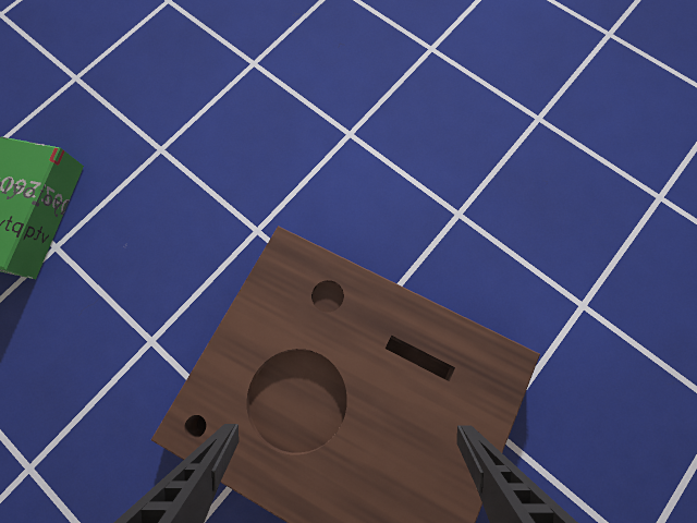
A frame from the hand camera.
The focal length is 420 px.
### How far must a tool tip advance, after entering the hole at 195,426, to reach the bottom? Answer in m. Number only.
0.012

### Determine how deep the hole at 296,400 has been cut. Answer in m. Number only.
0.005

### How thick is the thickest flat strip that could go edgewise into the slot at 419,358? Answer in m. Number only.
0.005

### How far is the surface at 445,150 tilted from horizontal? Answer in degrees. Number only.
0

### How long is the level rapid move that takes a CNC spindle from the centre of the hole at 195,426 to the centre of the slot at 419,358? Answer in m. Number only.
0.080

